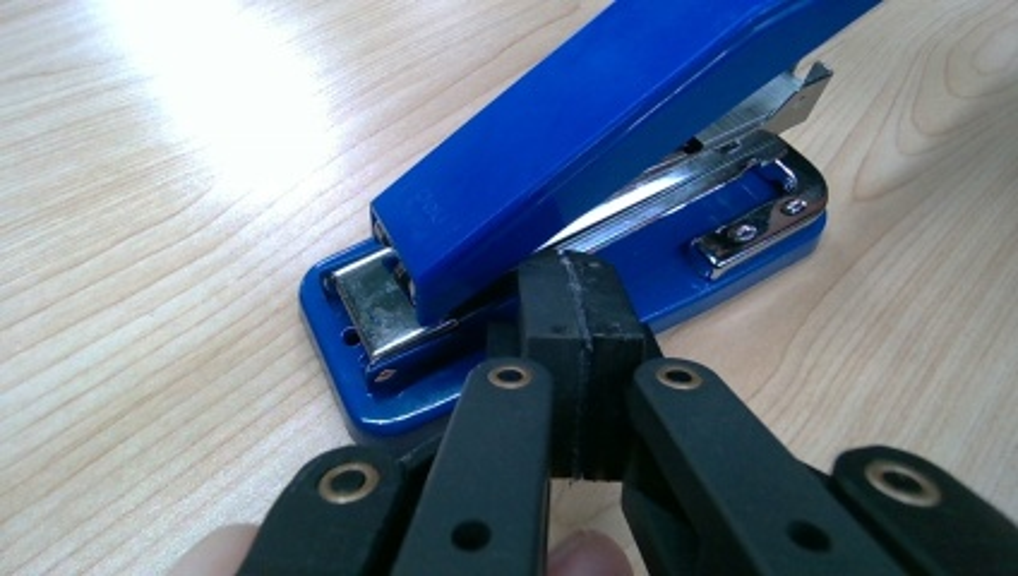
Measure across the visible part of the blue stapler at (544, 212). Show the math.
Real size ~ 13.1 cm
Opposite edges: (310, 330), (826, 72)
Apparent size = sqrt((826 - 310)**2 + (330 - 72)**2) = 577 px
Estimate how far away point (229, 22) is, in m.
0.20
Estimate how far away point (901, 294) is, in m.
0.13
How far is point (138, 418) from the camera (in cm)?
11.0
